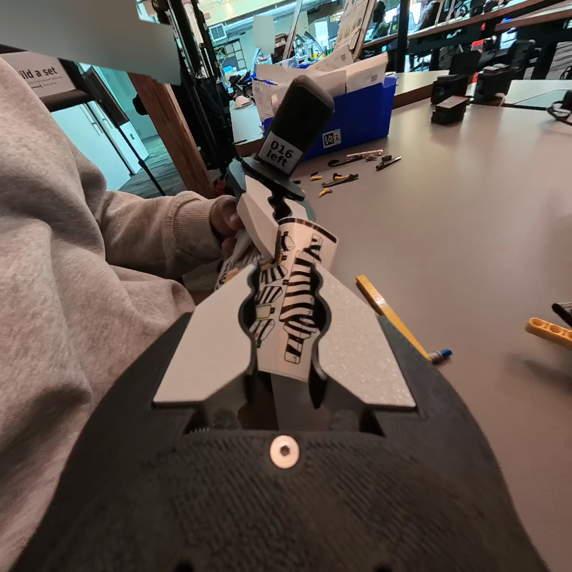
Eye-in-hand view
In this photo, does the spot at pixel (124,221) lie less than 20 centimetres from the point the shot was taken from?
No.

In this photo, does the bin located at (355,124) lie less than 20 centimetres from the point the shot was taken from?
No.

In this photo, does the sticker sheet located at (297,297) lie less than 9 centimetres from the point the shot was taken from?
No.

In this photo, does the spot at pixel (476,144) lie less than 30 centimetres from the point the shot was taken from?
No.

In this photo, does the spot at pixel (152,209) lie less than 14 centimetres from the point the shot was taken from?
No.

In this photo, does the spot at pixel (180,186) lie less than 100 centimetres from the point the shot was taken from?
No.

